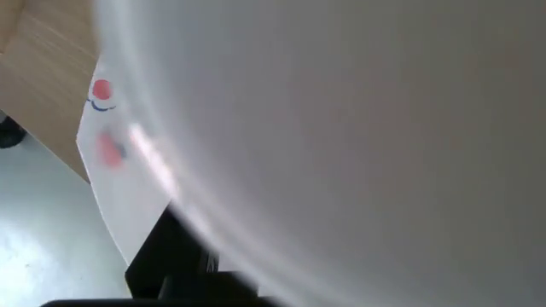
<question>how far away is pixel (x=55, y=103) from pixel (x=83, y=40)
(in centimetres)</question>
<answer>8.3 cm.</answer>
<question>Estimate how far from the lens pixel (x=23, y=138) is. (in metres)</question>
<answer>1.436 m.</answer>
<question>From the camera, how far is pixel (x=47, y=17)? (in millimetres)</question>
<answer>363 mm.</answer>
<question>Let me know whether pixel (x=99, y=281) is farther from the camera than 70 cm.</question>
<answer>Yes.</answer>
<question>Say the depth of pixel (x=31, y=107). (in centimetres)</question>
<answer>34.7 cm.</answer>
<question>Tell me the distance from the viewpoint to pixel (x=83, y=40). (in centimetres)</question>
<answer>33.3 cm.</answer>
